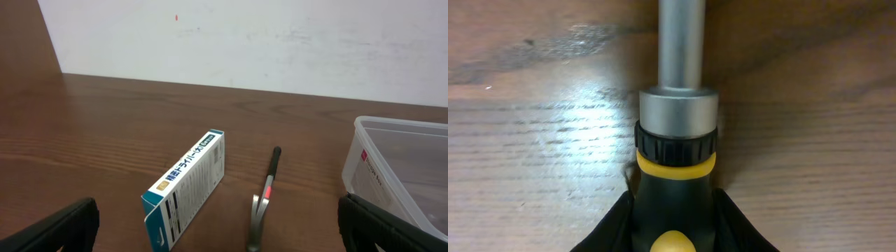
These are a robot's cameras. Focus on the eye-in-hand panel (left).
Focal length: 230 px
Input: Would the gripper still be short of the hammer located at <266, 195> after advancing 10 cm in the direction it points? Reply YES or NO.
Output: YES
Input: Looking at the image, how far left or right of the fingertips is the hammer located at <266, 195>? (Unit: centimetres)
Output: Just about 5.5 cm right.
Input: Left/right offset of the container located at <399, 126> with respect to the end effector? (Unit: centimetres)
Output: Roughly 22.7 cm right for the container located at <399, 126>.
Input: How far should you strafe to line up with the box located at <186, 188>? (Unit: centimetres)
Output: 4.0 cm left.
Input: What is the depth gap between the gripper fingertips and the box located at <186, 188>, along the approach direction only? (Unit: centimetres)
Output: 12.0 cm forward.
Input: How much reach is still needed along the approach axis to get level with the container located at <399, 126>? (Unit: centimetres)
Output: About 19.3 cm along the axis.
